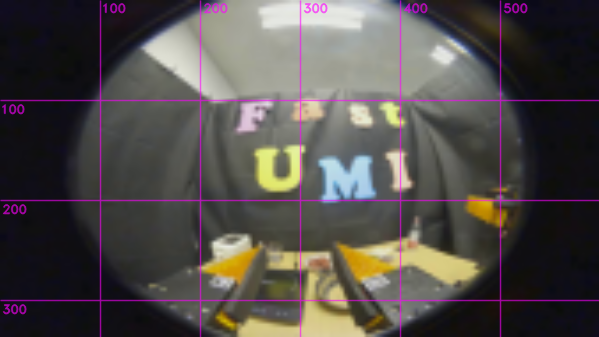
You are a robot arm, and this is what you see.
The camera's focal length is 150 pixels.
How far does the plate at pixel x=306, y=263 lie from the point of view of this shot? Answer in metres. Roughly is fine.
0.63

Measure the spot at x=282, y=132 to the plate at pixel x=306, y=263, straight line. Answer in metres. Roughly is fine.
0.98

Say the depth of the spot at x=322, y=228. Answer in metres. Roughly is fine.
0.90

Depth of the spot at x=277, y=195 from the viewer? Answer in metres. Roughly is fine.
0.96

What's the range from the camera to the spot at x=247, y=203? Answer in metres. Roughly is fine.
0.95

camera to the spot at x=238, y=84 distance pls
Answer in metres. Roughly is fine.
2.26

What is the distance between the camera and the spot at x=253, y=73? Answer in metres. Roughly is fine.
2.04

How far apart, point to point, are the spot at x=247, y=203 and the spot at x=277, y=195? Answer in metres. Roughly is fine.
0.22

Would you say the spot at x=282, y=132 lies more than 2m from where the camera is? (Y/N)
N

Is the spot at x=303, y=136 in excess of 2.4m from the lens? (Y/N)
N

